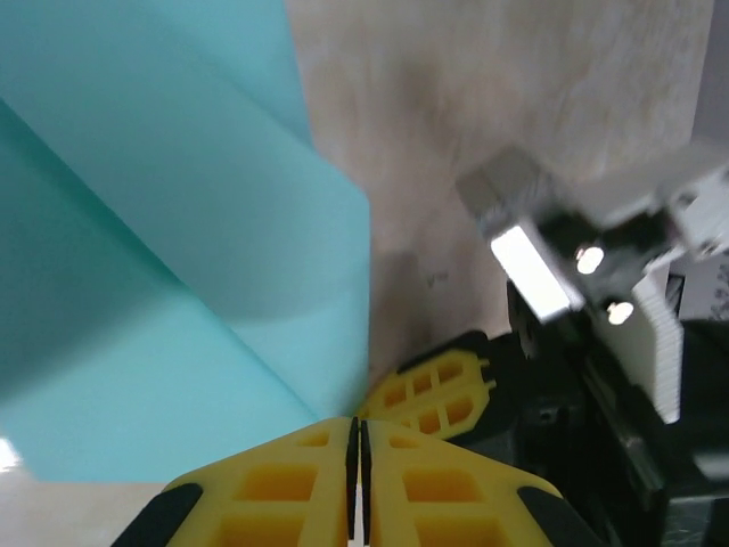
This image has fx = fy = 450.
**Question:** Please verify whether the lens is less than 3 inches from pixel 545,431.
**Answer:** No.

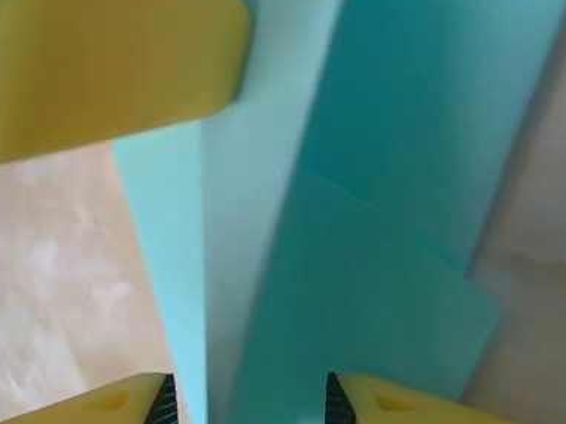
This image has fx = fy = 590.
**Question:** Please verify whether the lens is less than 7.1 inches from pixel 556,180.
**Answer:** Yes.

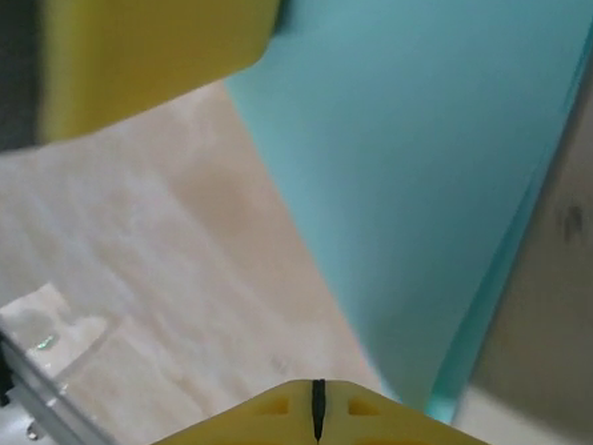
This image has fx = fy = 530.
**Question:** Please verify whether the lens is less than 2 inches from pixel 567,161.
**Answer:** No.

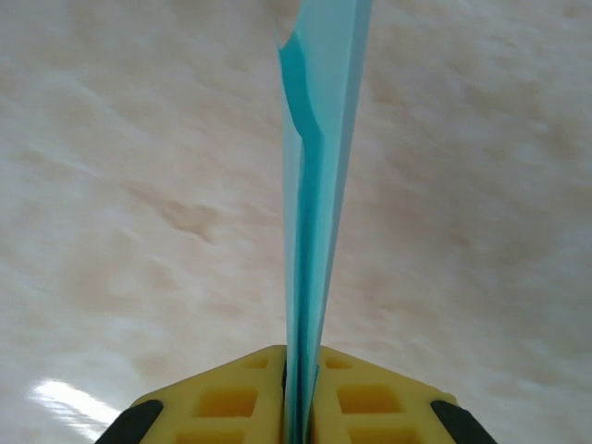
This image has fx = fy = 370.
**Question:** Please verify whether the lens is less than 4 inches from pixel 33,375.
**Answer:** No.

